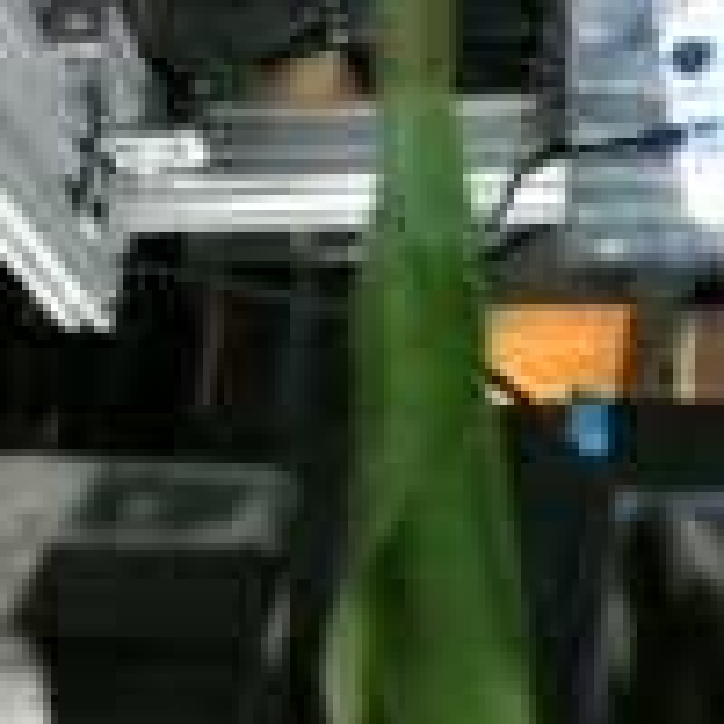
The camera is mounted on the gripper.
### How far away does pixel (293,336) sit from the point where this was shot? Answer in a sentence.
The picture puts pixel (293,336) at a depth of 1.892 m.

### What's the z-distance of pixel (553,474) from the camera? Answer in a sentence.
Along the camera's viewing axis, pixel (553,474) is 1.140 m out.

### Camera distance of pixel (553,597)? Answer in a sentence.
Pixel (553,597) lies at roughly 1.094 m from the camera.

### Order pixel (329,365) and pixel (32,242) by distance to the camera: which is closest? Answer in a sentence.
Checking pixel (329,365) against pixel (32,242), the one with less depth is pixel (32,242).

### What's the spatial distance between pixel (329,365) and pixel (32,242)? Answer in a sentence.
Pixel (329,365) and pixel (32,242) are 1.615 m apart.

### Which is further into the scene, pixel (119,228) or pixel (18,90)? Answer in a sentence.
Between pixel (119,228) and pixel (18,90), the one lying at greater depth is pixel (119,228).

